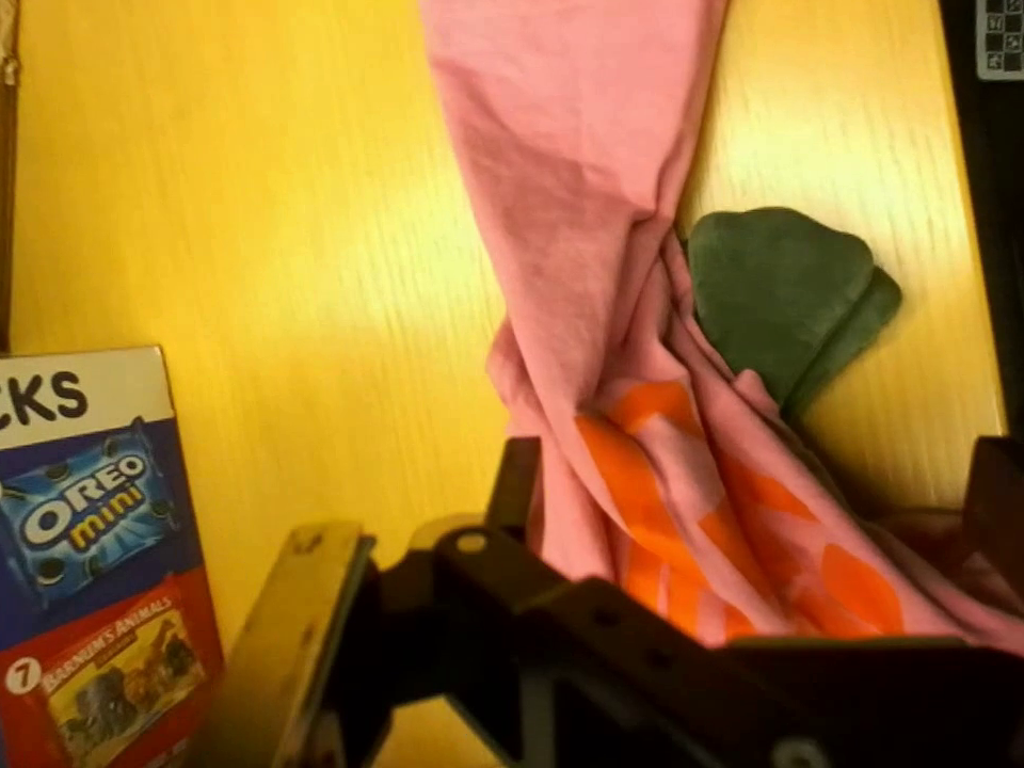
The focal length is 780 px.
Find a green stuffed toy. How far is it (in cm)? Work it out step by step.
Position in the image: (776, 294)
Edge pixels: (706, 216), (853, 359)
Size in the image = sqrt((853 - 706)**2 + (359 - 216)**2) = 205 px
Real size ~ 7.8 cm
Depth = focal length * real size / size in the image = 780 * 7.8 / 205 = 29.7 cm
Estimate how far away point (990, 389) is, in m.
0.30
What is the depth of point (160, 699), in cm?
37.8
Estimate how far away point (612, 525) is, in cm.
26.0
